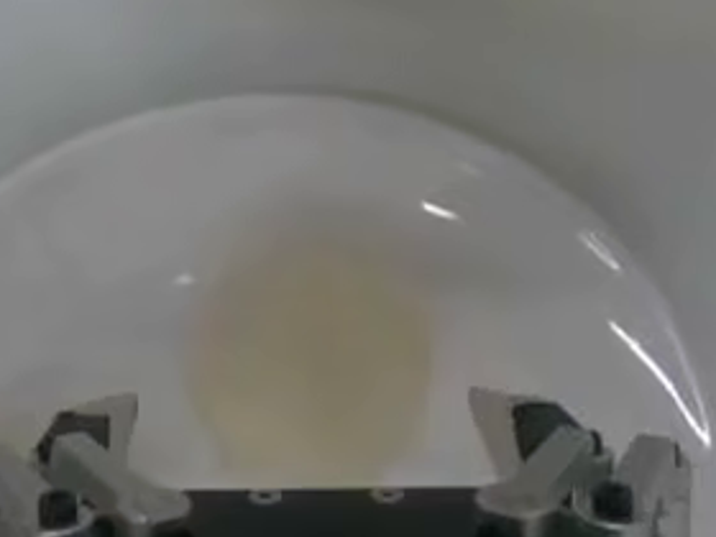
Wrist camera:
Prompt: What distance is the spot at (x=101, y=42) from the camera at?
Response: 269 millimetres

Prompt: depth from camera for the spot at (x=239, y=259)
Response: 272 millimetres

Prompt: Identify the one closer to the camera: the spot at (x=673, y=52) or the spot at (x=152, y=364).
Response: The spot at (x=152, y=364)

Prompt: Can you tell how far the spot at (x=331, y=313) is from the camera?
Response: 284 millimetres

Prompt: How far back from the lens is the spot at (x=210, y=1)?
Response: 278 millimetres

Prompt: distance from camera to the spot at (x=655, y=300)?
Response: 324 millimetres

